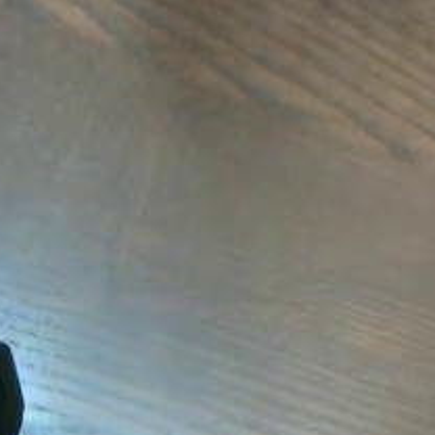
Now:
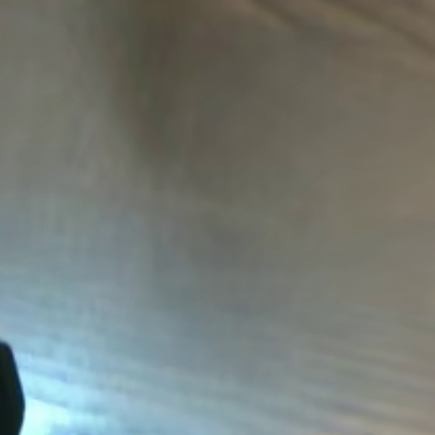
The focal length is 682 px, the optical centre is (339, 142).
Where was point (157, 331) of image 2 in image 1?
[102, 345]
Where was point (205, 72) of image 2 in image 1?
[170, 128]
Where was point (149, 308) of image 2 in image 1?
[97, 324]
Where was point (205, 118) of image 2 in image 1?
[165, 167]
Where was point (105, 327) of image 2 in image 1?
[58, 337]
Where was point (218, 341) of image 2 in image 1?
[153, 359]
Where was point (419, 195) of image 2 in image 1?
[340, 250]
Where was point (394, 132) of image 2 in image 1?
[325, 194]
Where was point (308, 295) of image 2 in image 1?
[235, 327]
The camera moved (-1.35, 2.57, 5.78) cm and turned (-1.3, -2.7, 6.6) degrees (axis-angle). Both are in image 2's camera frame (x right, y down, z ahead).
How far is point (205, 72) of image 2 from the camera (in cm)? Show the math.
Match in image 1: (170, 128)
Lens distortion: small
Corrected for the turn = (170, 128) rotated by (1.3, 2.7, -6.6) degrees = (202, 130)
Parallax in y = 130 − 72 = 58 px
Pixels from centre = 130 − 142 = -12 px
Depth = (focal length × move down − pixels from centre × move ahead) / parallax = (682 × 2.57 − (-12) × 5.78) / 58 = (1752.74 − (-69.36)) / 58 = 1822.1 / 58 = 31.4 cm
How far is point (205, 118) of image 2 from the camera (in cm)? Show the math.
Match in image 1: (165, 167)
Lens distortion: small
Corrected for the turn = (165, 167) rotated by (1.3, 2.7, -6.6) degrees = (202, 169)
Parallax in y = 169 − 118 = 51 px
Pixels from centre = 169 − 142 = 27 px
Depth = (focal length × move down − pixels from centre × move ahead) / parallax = (682 × 2.57 − 27 × 5.78) / 51 = (1752.74 − 156.06) / 51 = 1596.68 / 51 = 31.3 cm
